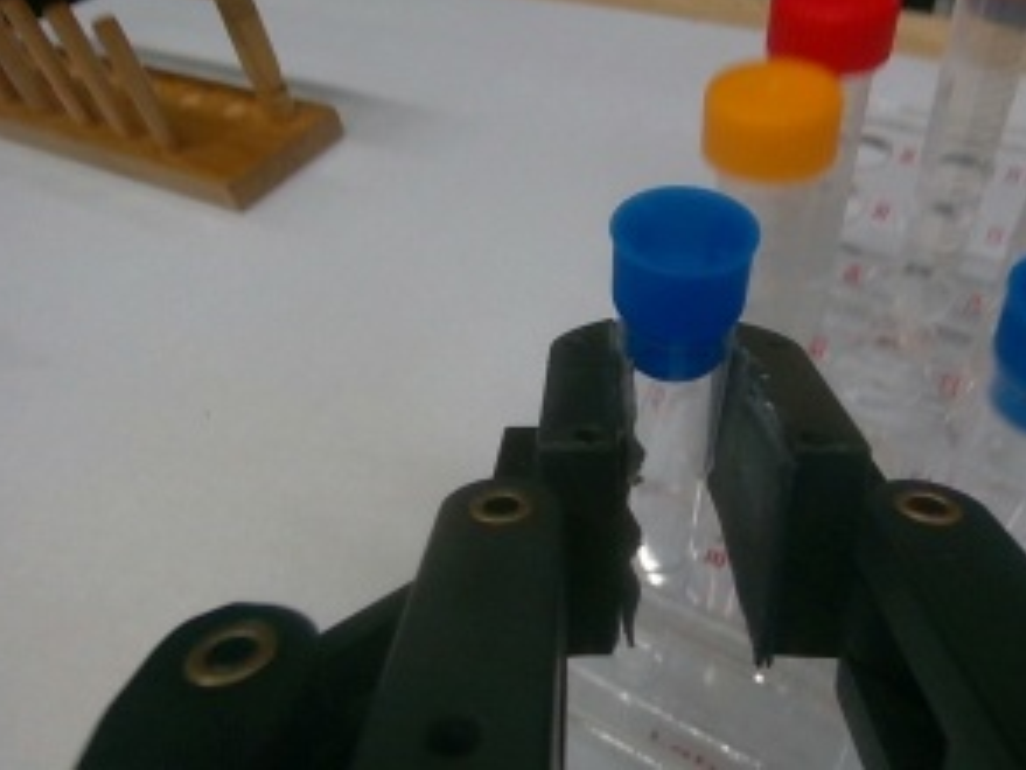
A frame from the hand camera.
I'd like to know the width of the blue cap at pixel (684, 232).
1.3 centimetres
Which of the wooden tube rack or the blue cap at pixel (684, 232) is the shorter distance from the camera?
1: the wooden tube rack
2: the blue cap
2
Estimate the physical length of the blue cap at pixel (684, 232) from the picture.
2.0 centimetres
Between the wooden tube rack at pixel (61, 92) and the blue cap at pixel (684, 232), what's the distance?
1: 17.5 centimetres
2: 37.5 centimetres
2
